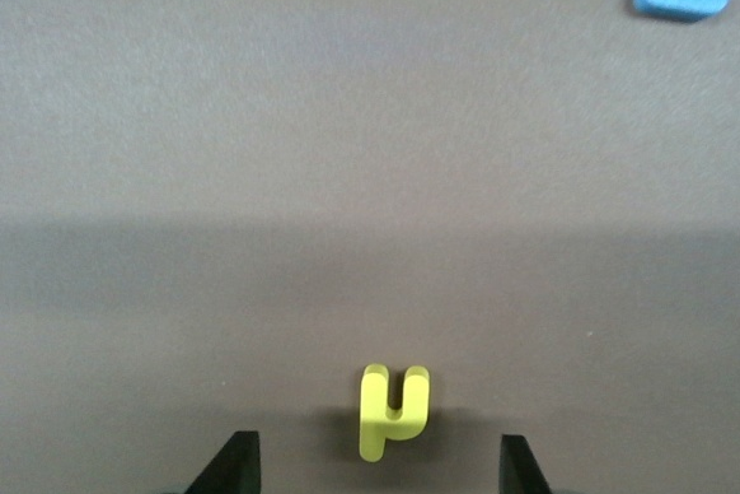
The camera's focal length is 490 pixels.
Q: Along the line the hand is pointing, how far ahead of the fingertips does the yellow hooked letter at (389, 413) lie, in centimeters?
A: 0.9 centimeters in the pointing direction.
